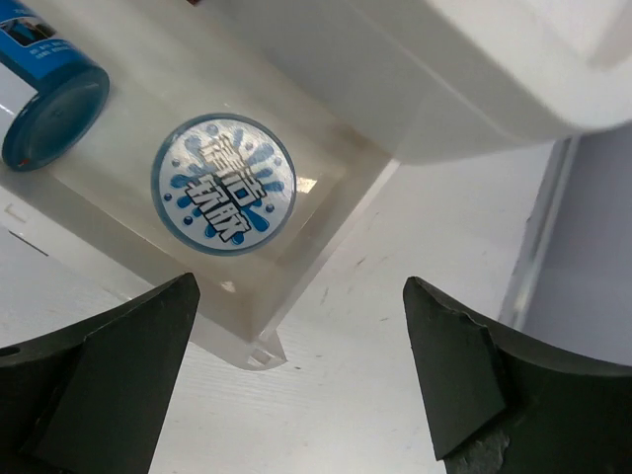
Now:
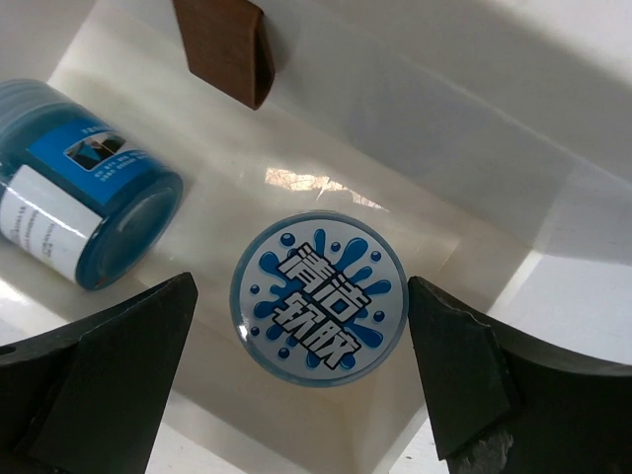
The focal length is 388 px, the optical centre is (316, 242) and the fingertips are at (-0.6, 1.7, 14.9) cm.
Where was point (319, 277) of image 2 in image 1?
[230, 167]
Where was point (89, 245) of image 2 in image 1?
[17, 122]
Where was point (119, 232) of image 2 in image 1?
[48, 116]
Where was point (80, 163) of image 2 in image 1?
[15, 38]
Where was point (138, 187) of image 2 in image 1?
[69, 73]
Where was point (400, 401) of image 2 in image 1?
[281, 284]
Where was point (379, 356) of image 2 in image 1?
[263, 240]
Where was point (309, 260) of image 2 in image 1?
[226, 151]
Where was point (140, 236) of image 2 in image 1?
[67, 126]
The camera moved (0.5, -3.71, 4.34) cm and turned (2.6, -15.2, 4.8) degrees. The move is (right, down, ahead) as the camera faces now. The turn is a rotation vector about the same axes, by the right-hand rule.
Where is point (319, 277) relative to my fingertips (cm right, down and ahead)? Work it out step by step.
In image 1: (230, 167)
Lens distortion: small
Corrected for the turn = (230, 167) rotated by (-2.6, 15.2, -4.8) degrees = (329, 190)
Parallax in y = 190 - 277 = -87 px
Pixels from centre = 190 - 242 = -52 px
Depth = (focal length · move down - pixels from centre · move ahead) / parallax = (388 · (-3.71) - (-52) · 4.34) / (-87) = (-1439.48 - (-225.68)) / (-87) = -1213.8 / (-87) = 14.0 cm
Right of the camera = (x - centre x) · depth / focal length = (319 - 316) · 14.0 / 388 = 0.1 cm
Down from the camera = (y - centre y) · depth / focal length = (277 - 242) · 14.0 / 388 = 1.3 cm
Offset = (right, down, depth) - fingertips = (0.1, 1.3, 14.0) - (-0.6, 1.7, 14.9) = (0.7, -0.4, -0.9) cm
Between the fingers? maybe
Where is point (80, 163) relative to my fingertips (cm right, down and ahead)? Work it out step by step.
In image 1: (15, 38)
Lens distortion: small
Corrected for the turn = (15, 38) rotated by (-2.6, 15.2, -4.8) degrees = (146, 105)
Parallax in x = 146 - 80 = 66 px
Pixels from centre = 146 - 316 = -170 px
Depth = (focal length · move right - pixels from centre · move ahead) / parallax = (388 · 0.5 - (-170) · 4.34) / 66 = (194 - (-737.8)) / 66 = 931.8 / 66 = 14.1 cm
Right of the camera = (x - centre x) · depth / focal length = (80 - 316) · 14.1 / 388 = -8.6 cm
Down from the camera = (y - centre y) · depth / focal length = (163 - 242) · 14.1 / 388 = -2.9 cm
Offset = (right, down, depth) - fingertips = (-8.6, -2.9, 14.1) - (-0.6, 1.7, 14.9) = (-8.0, -4.6, -0.8) cm
Between the fingers? no
